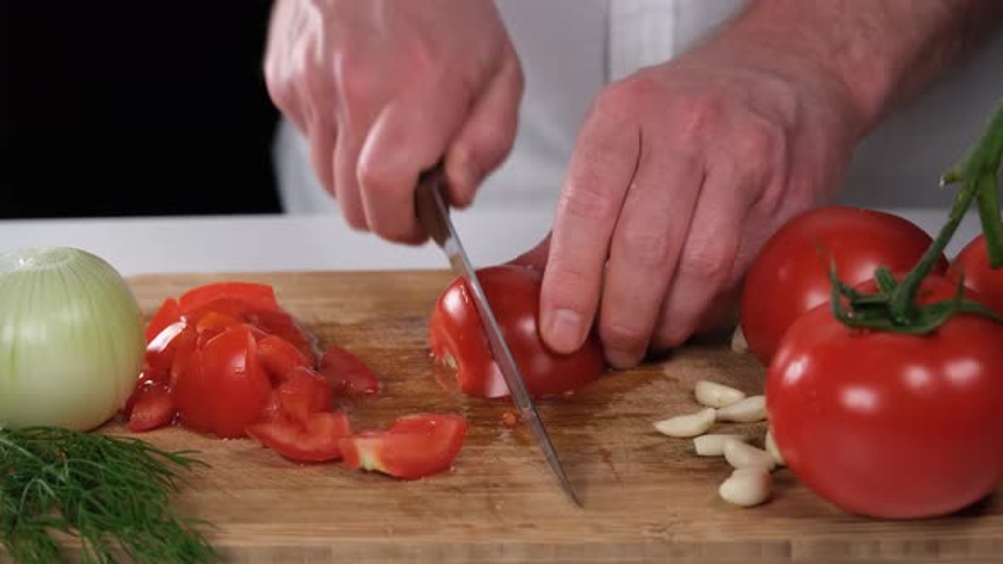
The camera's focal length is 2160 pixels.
Guess how far the tomato slice at (408, 445) is from the lens.

around 77.2 cm

How far does the peeled garlic clove at (687, 423) sit from the knife at (497, 340)?

around 7.9 cm

i need the depth for the knife

around 81.8 cm

Compute the depth of the tomato at (810, 265) in camera coordinates.

around 81.4 cm

distance camera the surface at (793, 106)

around 87.6 cm

